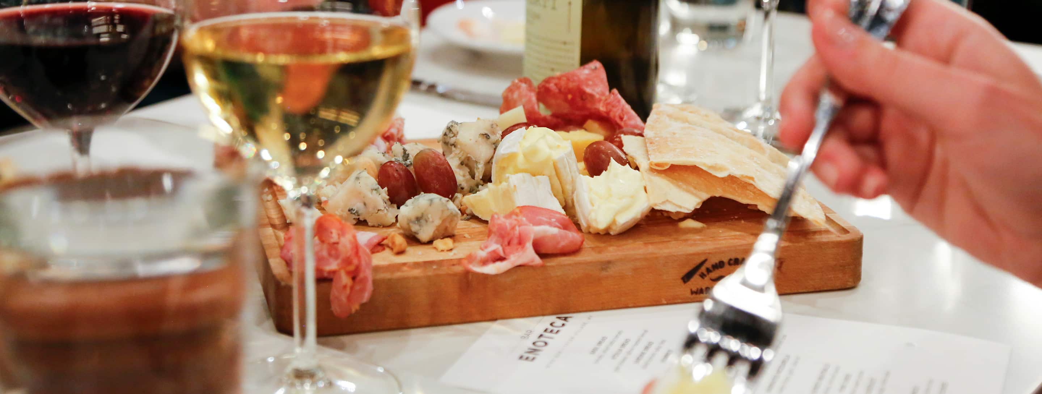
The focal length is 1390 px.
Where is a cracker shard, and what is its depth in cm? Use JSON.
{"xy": [710, 163], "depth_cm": 80.3}
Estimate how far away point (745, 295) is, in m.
0.638
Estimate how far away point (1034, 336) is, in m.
0.746
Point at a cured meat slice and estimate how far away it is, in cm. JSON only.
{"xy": [571, 100], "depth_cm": 93.6}
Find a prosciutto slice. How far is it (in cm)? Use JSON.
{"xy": [523, 240], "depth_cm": 75.6}
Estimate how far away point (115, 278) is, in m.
0.486
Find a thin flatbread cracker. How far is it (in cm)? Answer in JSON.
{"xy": [703, 188], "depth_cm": 81.4}
